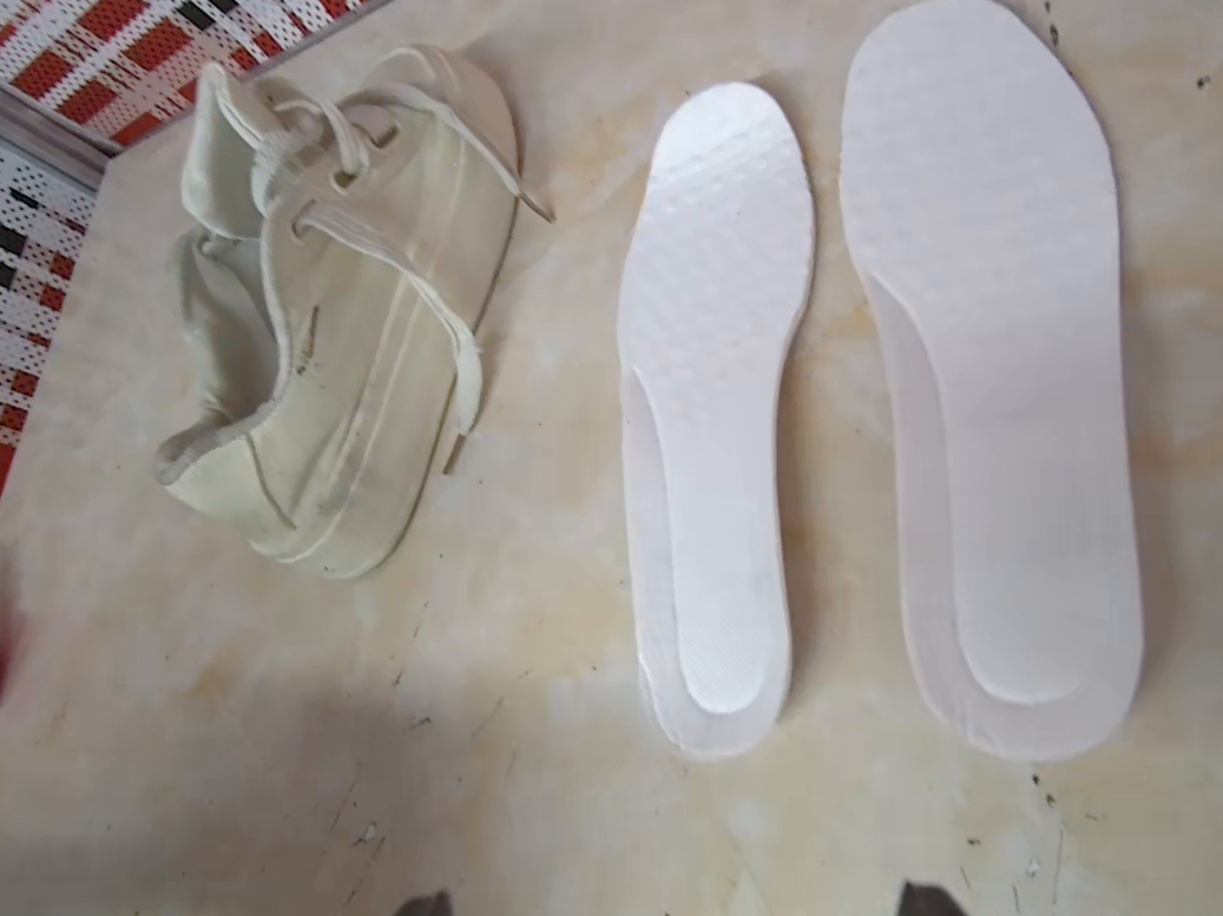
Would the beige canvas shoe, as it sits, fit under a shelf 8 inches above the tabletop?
Yes.
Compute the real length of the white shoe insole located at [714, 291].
9.5 inches.
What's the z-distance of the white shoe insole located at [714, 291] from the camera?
12.2 inches.
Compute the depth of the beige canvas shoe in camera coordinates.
12.6 inches.
